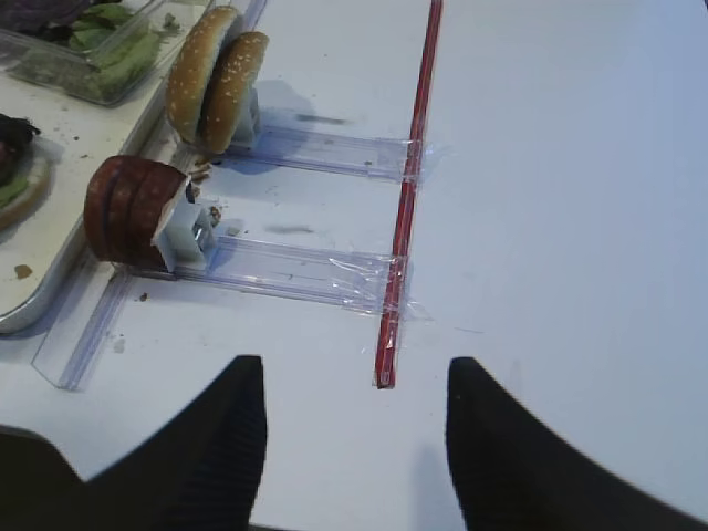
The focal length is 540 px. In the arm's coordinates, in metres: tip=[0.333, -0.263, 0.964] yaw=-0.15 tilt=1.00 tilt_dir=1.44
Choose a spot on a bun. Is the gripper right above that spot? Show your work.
Bun: at (38, 168)
Going straight down, the gripper lands at: (360, 526)
Gap right in the image ≈ -0.215 m
Gap up in the image ≈ 0.212 m
Image right, in the arm's axes = (cos(yaw), sin(yaw)) = (cos(-0.15), sin(-0.15)) = (0.989, -0.149)
Image up, in the arm's axes = (-sin(yaw), cos(yaw)) = (0.149, 0.989)
Move = gap right × image right + gap up × image up = -0.215 × (0.989, -0.149) + 0.212 × (0.149, 0.989) = (-0.181, 0.242) m
Target = tip + move = (0.333, -0.263) + (-0.181, 0.242) = (0.152, -0.021) m
Distance to move = √((-0.181)² + 0.242²) = 0.302 m
Lined up (within 0.02 m)? 0.302 ≥ 0.02, so no
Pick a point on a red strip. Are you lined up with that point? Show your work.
Red strip: at (409, 188)
Going straight down, the gripper lands at: (360, 526)
Gap right in the image ≈ 0.036 m
Gap up in the image ≈ 0.216 m
Image right, in the arm's axes = (cos(yaw), sin(yaw)) = (cos(-0.15), sin(-0.15)) = (0.989, -0.149)
Image up, in the arm's axes = (-sin(yaw), cos(yaw)) = (0.149, 0.989)
Move = gap right × image right + gap up × image up = 0.036 × (0.989, -0.149) + 0.216 × (0.149, 0.989) = (0.068, 0.208) m
Target = tip + move = (0.333, -0.263) + (0.068, 0.208) = (0.401, -0.055) m
Distance to move = √(0.068² + 0.208²) = 0.219 m
Lined up (within 0.02 m)? 0.219 ≥ 0.02, so no
